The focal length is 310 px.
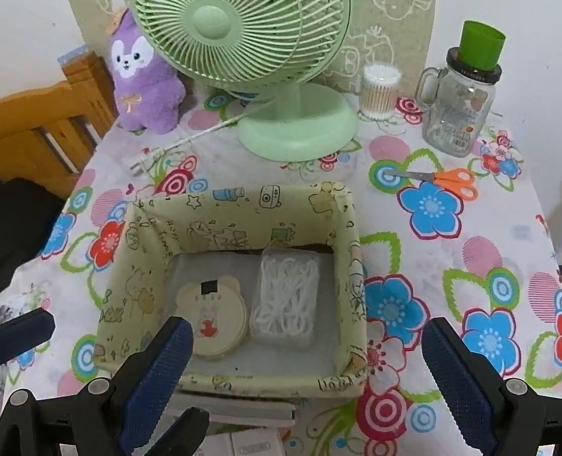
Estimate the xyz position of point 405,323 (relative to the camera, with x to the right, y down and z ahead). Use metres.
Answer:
(0.118, 0.091, 0.274)

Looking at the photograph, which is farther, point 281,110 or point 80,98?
point 80,98

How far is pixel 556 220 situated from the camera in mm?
646

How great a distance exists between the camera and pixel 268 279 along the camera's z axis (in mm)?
283

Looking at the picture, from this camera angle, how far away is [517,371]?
224mm

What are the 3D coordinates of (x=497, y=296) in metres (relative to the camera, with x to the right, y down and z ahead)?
(0.230, 0.072, 0.271)

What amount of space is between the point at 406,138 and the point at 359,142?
7.2 centimetres

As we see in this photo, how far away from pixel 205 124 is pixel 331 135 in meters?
0.203

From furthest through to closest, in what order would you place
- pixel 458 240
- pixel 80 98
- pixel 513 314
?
pixel 80 98 > pixel 458 240 > pixel 513 314

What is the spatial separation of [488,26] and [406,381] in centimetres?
39.9

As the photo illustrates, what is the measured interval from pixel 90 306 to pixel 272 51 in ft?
1.116

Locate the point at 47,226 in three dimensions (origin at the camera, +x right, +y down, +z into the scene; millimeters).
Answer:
(-668, -8, 710)

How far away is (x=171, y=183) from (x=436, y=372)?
0.394 m

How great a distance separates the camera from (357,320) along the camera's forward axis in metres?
0.187

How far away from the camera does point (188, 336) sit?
0.111m

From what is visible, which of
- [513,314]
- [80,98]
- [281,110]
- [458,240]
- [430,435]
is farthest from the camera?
[80,98]

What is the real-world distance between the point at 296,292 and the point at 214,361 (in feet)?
0.332

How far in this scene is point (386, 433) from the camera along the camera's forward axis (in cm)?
22.1

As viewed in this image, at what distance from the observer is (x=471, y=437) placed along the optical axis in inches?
2.37

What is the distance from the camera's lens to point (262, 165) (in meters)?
0.405

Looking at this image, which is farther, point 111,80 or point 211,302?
point 111,80

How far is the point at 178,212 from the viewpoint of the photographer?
10.57 inches

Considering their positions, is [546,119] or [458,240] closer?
[458,240]
